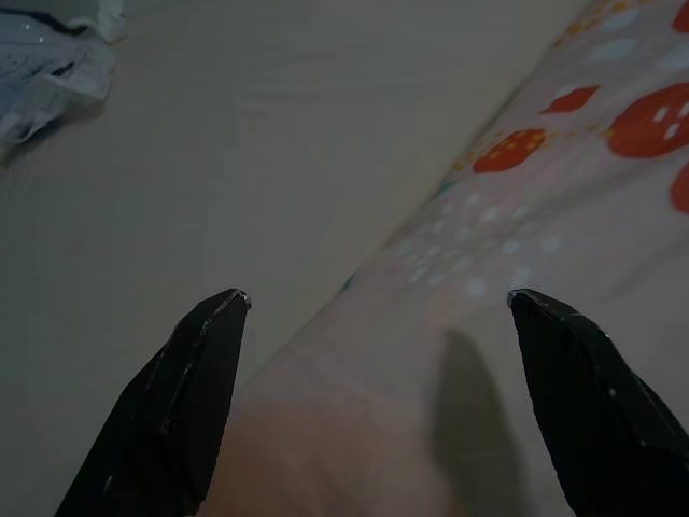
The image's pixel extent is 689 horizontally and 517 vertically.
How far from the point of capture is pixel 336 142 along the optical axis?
0.394 meters

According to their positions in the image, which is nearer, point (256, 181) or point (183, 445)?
point (183, 445)

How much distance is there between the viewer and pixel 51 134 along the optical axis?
50.8 cm

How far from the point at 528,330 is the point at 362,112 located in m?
0.355

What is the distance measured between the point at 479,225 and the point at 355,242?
0.428ft

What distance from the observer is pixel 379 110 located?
16.50 inches

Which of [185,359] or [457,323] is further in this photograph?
[457,323]

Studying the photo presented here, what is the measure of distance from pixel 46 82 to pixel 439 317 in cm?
58.5

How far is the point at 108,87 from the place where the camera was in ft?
1.761

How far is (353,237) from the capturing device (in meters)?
0.308

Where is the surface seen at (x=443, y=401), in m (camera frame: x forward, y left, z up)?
(0.132, -0.028, -0.044)

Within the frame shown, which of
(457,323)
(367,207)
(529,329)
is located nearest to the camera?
(529,329)

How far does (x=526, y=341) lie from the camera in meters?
0.104

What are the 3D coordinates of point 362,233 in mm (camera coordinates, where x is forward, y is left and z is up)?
(309, -9, 16)

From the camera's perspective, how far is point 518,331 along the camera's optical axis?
0.112 metres

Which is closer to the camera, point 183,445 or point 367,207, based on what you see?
point 183,445

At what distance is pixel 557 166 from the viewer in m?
0.179

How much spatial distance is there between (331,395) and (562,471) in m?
0.076

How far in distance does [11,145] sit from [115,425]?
59.1 centimetres

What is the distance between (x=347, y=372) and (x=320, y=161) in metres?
0.262

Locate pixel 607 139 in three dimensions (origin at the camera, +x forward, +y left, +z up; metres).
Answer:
(0.174, -0.103, 0.047)

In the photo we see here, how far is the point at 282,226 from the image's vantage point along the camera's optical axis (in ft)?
1.082

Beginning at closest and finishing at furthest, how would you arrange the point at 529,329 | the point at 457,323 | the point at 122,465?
the point at 122,465 → the point at 529,329 → the point at 457,323
